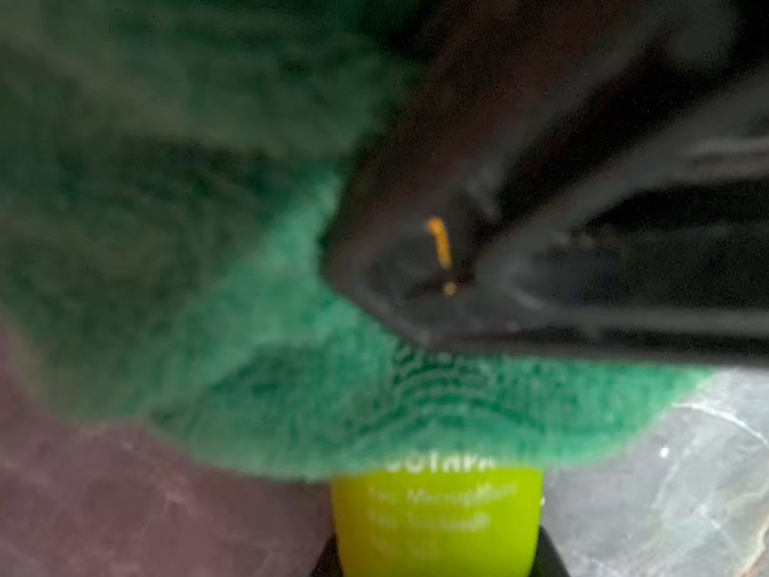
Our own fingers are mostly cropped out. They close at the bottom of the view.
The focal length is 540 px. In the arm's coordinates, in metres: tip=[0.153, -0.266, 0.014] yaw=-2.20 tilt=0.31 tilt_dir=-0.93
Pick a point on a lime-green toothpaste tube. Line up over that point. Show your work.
Lime-green toothpaste tube: at (438, 519)
Going straight down, the gripper lands at: (436, 556)
Offset right in the image ≈ -0.002 m
Offset up in the image ≈ 0.022 m
Image right, in the arm's axes = (cos(yaw), sin(yaw)) = (cos(-2.20), sin(-2.20)) = (-0.589, -0.808)
Image up, in the arm's axes = (-sin(yaw), cos(yaw)) = (0.808, -0.589)
Move = offset right × image right + offset up × image up = -0.002 × (-0.589, -0.808) + 0.022 × (0.808, -0.589) = (0.019, -0.011) m
New position = tip + move = (0.153, -0.266) + (0.019, -0.011) = (0.172, -0.277) m
Length of the move = √(0.019² + (-0.011)²) = 0.022 m
Lined up before moving (within 0.02 m)? 0.022 ≥ 0.02, so no
